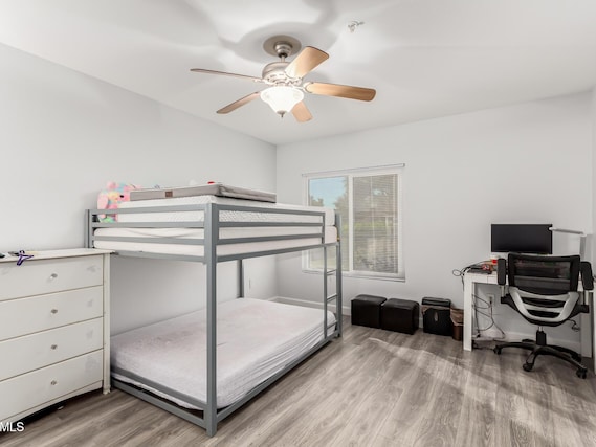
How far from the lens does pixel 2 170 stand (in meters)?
2.17

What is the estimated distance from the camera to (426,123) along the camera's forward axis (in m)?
3.92

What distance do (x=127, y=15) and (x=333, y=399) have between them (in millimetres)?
2814

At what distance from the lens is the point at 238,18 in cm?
191

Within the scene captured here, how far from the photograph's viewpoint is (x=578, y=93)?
320 centimetres

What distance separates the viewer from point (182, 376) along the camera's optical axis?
6.93ft

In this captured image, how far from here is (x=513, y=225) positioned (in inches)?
129

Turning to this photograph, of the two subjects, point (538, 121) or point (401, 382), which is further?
point (538, 121)

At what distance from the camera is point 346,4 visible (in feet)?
5.95

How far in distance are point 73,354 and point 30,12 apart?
213 cm

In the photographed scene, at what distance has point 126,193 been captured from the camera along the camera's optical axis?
8.86 ft

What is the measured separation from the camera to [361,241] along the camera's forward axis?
4.43 metres

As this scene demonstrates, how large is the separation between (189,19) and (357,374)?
2.85 meters

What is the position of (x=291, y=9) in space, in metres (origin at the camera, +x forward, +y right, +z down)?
(1.85, -0.04, -1.21)

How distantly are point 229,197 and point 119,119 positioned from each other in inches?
63.6

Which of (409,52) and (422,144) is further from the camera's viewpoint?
(422,144)

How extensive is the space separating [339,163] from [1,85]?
11.5ft

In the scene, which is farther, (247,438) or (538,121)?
(538,121)

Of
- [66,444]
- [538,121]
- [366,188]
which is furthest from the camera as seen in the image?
[366,188]

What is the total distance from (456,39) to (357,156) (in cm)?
220

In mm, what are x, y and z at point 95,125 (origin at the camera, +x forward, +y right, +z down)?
(2705, -1730, -841)

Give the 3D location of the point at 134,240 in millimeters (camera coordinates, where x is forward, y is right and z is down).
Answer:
(2300, -1184, 122)

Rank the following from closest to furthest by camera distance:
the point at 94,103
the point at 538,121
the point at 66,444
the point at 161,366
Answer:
the point at 66,444, the point at 161,366, the point at 94,103, the point at 538,121
